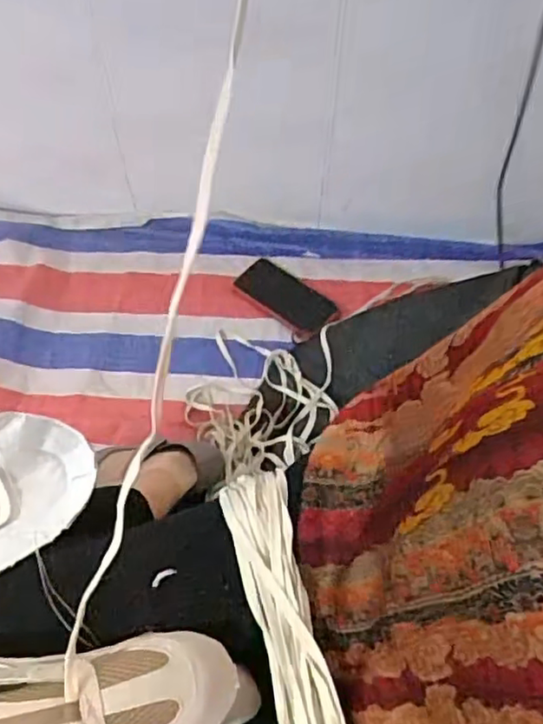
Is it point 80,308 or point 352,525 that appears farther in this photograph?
point 80,308

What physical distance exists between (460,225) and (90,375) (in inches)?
23.87

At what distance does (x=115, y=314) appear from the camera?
36.88 inches

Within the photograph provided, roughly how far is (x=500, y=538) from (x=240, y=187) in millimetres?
730

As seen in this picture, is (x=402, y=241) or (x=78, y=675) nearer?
(x=78, y=675)

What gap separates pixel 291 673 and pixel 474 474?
20.7cm

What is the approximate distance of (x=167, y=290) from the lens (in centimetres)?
95.0

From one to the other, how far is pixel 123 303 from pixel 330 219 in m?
0.339

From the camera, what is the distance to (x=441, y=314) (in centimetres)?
82.5

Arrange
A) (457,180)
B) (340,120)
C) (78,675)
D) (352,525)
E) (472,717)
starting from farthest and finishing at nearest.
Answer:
(457,180) → (340,120) → (352,525) → (78,675) → (472,717)

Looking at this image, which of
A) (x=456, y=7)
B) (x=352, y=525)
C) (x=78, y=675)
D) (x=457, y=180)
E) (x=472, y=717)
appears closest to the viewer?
(x=472, y=717)

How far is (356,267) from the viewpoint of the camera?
97.5cm

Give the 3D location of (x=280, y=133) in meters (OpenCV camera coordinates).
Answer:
(0.009, -0.295, 0.845)

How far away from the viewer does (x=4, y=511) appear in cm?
49.5

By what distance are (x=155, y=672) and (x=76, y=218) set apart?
0.806m

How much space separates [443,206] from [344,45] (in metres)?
0.322

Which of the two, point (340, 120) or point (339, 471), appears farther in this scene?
point (340, 120)

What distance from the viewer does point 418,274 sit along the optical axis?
3.154 ft

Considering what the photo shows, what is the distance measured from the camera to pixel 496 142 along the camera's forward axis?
0.920 meters

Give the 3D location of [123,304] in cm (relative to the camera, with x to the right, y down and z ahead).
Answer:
(-22.5, -8.5, 94.3)

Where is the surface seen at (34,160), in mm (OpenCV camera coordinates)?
(-364, -306, 961)

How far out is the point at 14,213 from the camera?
998 millimetres

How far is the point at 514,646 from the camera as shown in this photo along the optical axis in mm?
257
